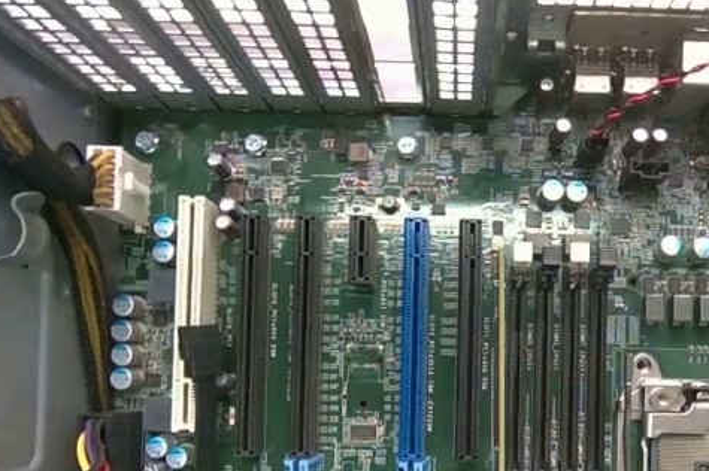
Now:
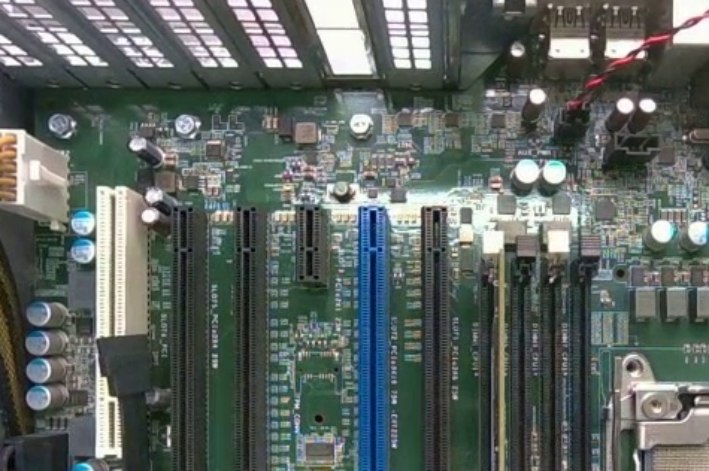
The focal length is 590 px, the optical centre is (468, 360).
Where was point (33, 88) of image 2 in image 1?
[122, 109]
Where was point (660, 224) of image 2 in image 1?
[669, 239]
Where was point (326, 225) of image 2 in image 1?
[375, 233]
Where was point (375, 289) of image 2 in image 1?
[417, 291]
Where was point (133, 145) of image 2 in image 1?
[210, 160]
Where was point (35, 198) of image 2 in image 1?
[127, 205]
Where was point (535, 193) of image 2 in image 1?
[558, 209]
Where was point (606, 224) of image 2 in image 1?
[621, 238]
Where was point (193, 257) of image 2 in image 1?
[258, 258]
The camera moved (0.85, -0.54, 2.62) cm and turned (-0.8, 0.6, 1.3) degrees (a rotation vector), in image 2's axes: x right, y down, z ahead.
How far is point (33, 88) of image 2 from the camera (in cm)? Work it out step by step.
Match in image 1: (122, 109)
Lens distortion: small
Without the rotation = (122, 109) rotated by (0.8, -0.6, -1.3) degrees = (106, 106)
Disparity in x = 106 − 33 = 73 px
Pixels from centre = 106 − 468 = -362 px
Depth = (focal length × move right − pixels from centre × move ahead) ÷ disparity = (590 × 0.85 − (-362) × 2.62) ÷ 73 = (501.5 − (-948.44)) ÷ 73 = 1449.94 ÷ 73 = 19.9 cm
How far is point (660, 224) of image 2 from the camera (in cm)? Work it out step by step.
Match in image 1: (669, 239)
Lens distortion: small
Without the rotation = (669, 239) rotated by (0.8, -0.6, -1.3) degrees = (660, 226)
Disparity in y = 226 − 224 = 2 px, too small to triangulate
Depth ≈ 19.5 cm
